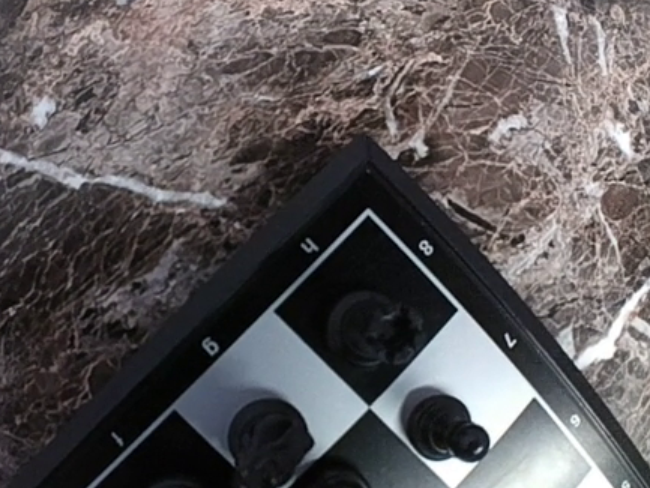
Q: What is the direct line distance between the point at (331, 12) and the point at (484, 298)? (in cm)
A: Around 9.2 cm, point to point.
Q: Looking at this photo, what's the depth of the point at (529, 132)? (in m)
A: I'd say 0.150 m.
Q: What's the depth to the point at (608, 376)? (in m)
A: Looks like 0.144 m.
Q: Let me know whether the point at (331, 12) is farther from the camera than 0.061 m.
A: yes
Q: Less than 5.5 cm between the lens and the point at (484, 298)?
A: no
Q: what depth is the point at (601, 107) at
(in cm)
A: Approximately 15.6 cm.
